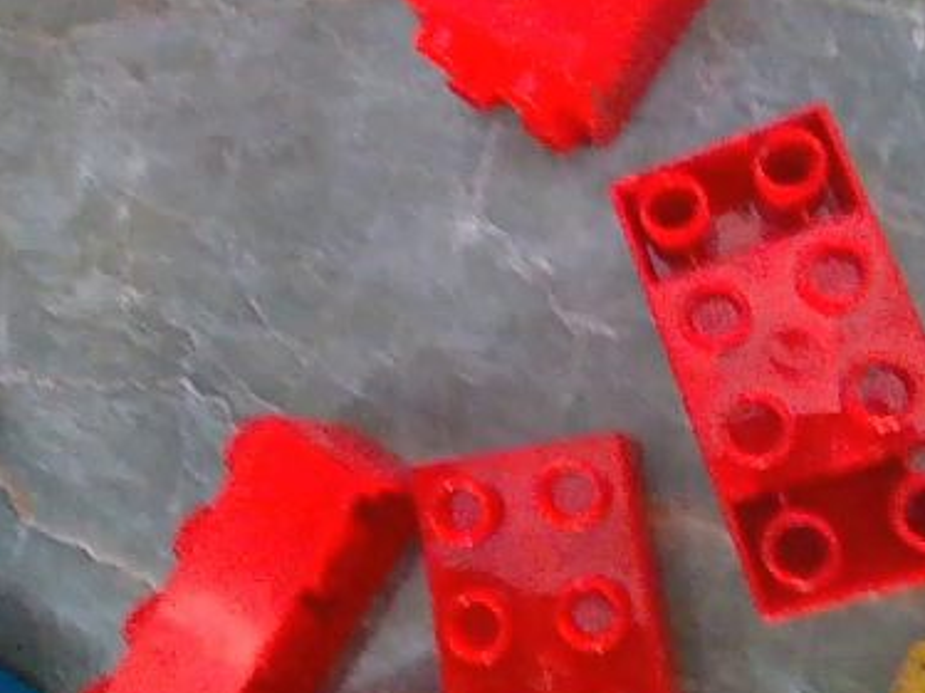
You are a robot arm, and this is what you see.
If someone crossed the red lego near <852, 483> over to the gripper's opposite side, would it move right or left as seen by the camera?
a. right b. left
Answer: b.
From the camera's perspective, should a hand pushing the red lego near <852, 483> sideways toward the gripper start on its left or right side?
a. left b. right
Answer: b.
